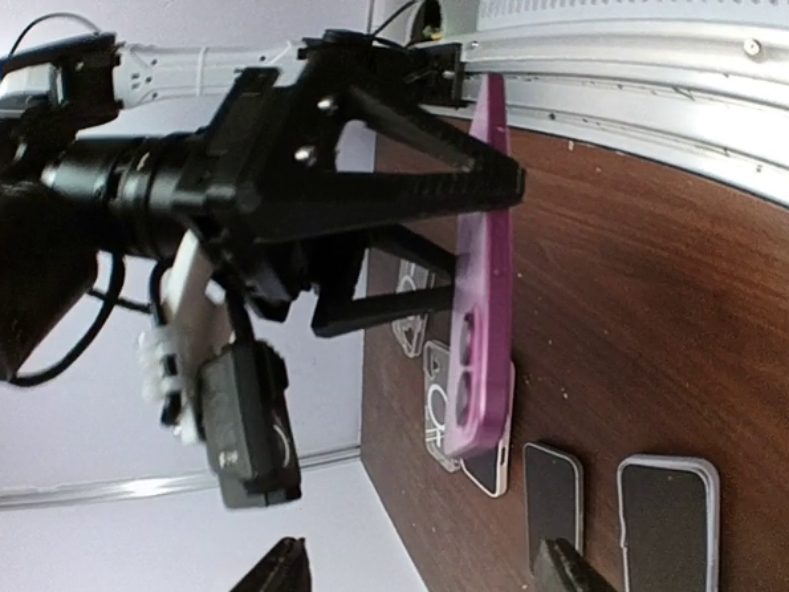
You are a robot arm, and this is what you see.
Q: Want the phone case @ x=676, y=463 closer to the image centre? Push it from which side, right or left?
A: right
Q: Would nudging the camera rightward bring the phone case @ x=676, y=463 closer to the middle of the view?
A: yes
